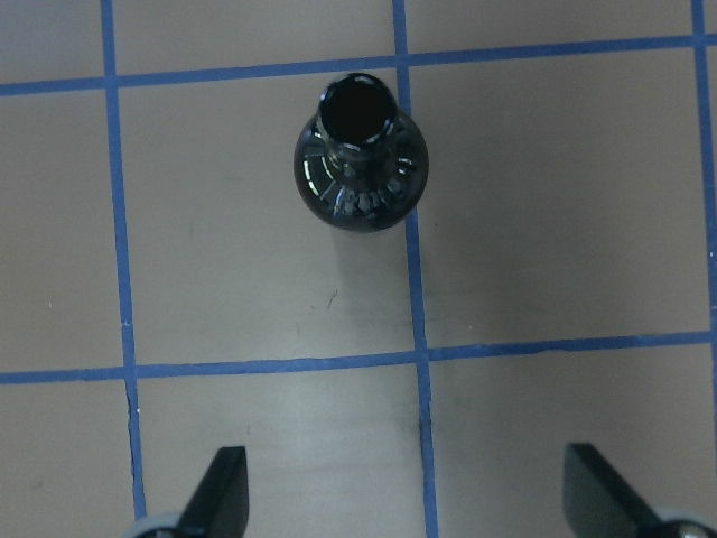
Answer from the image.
What's the depth of the spot at (242,71) in this frame?
1. 725 mm 2. 247 mm 3. 424 mm 4. 1242 mm
-> 3. 424 mm
Depth estimate for the spot at (387,370), please.
1. 226 mm 2. 804 mm 3. 427 mm 4. 120 mm
-> 3. 427 mm
Distance of the spot at (249,33) from the lens?
1. 750 mm 2. 2358 mm 3. 1329 mm 4. 423 mm
-> 4. 423 mm
